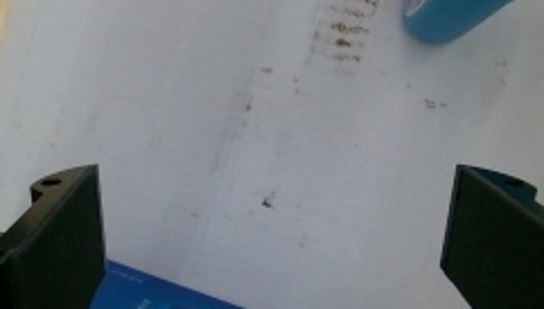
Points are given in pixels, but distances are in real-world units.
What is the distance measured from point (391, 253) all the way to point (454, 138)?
99mm

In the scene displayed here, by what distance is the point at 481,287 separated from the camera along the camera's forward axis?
0.098m

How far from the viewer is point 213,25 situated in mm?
384

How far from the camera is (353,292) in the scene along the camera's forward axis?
1.261ft

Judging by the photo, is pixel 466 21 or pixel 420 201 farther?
pixel 420 201

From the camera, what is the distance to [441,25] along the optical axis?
13.26 inches

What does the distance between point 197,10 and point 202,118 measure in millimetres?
84

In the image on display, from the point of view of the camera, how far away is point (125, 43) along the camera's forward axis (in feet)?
1.262

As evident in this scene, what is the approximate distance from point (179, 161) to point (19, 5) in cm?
18.1

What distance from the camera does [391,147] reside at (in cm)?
38.3

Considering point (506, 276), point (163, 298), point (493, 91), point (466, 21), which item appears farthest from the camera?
point (493, 91)

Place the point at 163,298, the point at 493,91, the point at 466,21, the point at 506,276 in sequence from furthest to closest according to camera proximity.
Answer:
the point at 493,91 > the point at 163,298 > the point at 466,21 > the point at 506,276

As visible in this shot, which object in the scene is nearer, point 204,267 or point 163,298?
point 163,298

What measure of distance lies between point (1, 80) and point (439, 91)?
0.346m

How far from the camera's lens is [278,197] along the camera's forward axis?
1.261 ft

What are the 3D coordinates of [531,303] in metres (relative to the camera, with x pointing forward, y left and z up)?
(0.083, -0.043, -0.025)

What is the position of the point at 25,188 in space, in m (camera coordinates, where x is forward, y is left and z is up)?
(0.387, 0.203, -0.028)

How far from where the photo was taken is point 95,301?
0.991ft

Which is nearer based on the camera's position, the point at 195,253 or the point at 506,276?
the point at 506,276

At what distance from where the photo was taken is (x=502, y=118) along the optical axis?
382mm

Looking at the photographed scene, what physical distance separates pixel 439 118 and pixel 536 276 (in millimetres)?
315

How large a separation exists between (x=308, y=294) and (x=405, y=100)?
16.7cm

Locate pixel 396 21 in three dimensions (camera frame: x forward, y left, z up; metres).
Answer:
(0.382, -0.092, 0.099)
